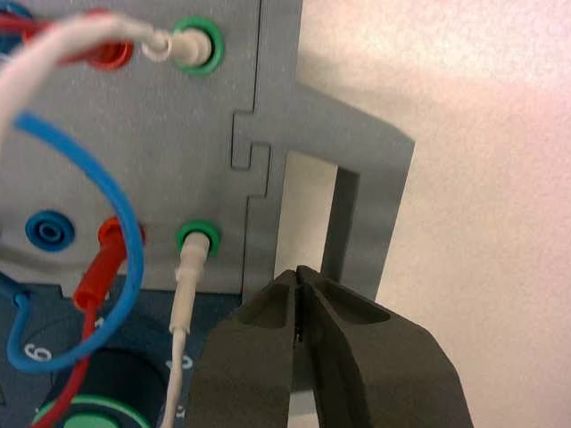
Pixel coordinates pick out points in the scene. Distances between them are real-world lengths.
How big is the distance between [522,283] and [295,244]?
144 millimetres

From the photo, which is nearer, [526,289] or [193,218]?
[193,218]

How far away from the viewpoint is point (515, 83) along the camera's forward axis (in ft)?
0.605

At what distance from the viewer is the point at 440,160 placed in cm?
20.1

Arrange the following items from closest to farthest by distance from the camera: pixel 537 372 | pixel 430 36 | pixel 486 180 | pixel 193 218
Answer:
1. pixel 193 218
2. pixel 430 36
3. pixel 486 180
4. pixel 537 372

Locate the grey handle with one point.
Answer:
[348, 193]

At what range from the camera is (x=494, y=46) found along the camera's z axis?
0.579ft

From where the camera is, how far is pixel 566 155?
20.2cm

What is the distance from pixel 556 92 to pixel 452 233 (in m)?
0.086

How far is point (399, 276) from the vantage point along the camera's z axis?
234mm

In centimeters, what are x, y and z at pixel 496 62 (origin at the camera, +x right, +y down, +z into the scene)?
(9.8, -7.1, 18.0)

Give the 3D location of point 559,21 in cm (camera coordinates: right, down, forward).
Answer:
(12.2, -8.6, 17.3)

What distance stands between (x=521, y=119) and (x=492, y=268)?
91 millimetres

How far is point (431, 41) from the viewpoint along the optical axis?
0.174m

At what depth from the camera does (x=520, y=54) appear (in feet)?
0.586

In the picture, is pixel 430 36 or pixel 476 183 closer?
pixel 430 36

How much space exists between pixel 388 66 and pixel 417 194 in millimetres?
70

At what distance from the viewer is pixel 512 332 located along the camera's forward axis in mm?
257
